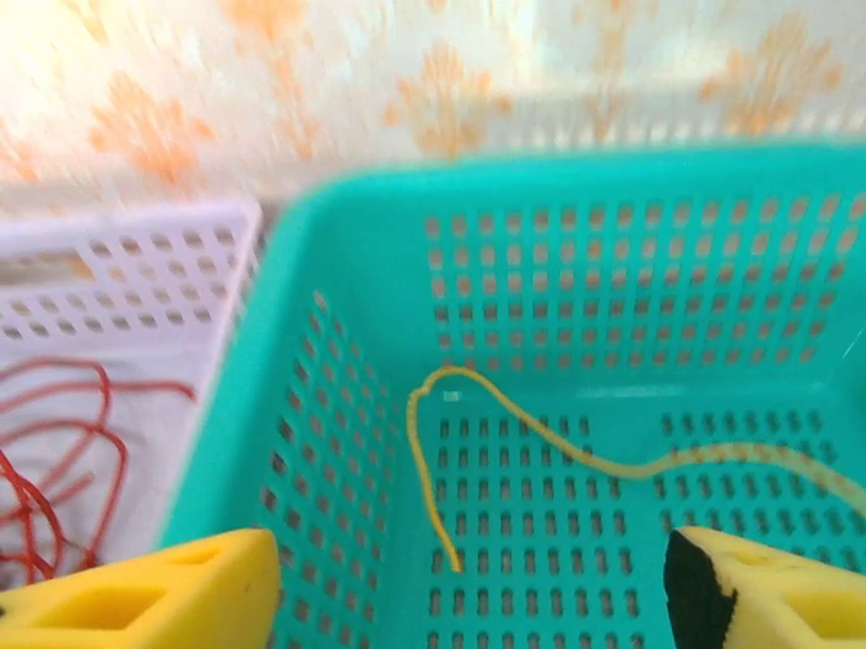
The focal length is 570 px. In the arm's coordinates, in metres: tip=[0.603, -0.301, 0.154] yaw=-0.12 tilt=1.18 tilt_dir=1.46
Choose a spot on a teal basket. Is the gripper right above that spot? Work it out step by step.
Teal basket: at (608, 261)
Going straight down, the gripper lands: below the image
Offset right in the image ≈ 0.057 m
Offset up in the image ≈ 0.140 m
Image right, in the arm's axes = (cos(yaw), sin(yaw)) = (cos(-0.12), sin(-0.12)) = (0.993, -0.120)
Image up, in the arm's axes = (-sin(yaw), cos(yaw)) = (0.120, 0.993)
Move = offset right · image right + offset up · image up = 0.057 · (0.993, -0.120) + 0.140 · (0.120, 0.993) = (0.073, 0.132) m
Goal = tip + move = (0.603, -0.301) + (0.073, 0.132) = (0.676, -0.169) m
Distance to move = √(0.073² + 0.132²) = 0.151 m
Lined up (within 0.02 m)? 0.151 ≥ 0.02, so no
